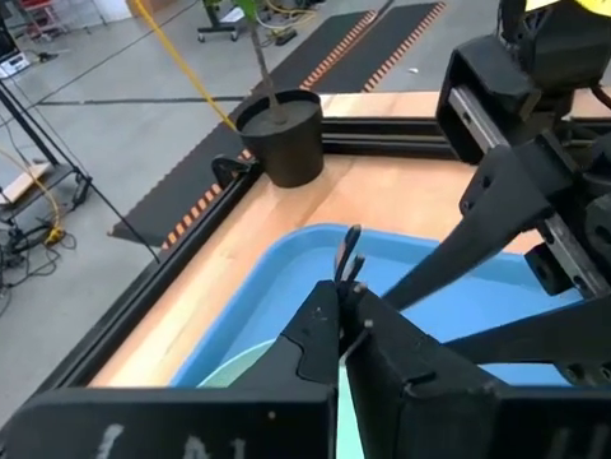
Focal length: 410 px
distance the surface at (316, 191) and the surface at (85, 32)
=> About 6.61 m
Does the surface at (316, 142) appear closer to the camera than the surface at (121, 237) in this picture?
=> Yes
How far back from the lens is the surface at (18, 216)?
=> About 2.57 m
Which is the more faraway one, the surface at (85, 32) or the surface at (131, 241)?
=> The surface at (85, 32)
In this picture, how far from the camera is the surface at (455, 37)?
=> About 2.71 m
camera to the surface at (316, 191) distance pls
=> About 0.55 m
What's the straight distance from the surface at (121, 237) over to the surface at (455, 37)?
=> About 2.41 m
How far off is the surface at (131, 241) from the surface at (316, 142)?
=> About 1.84 m
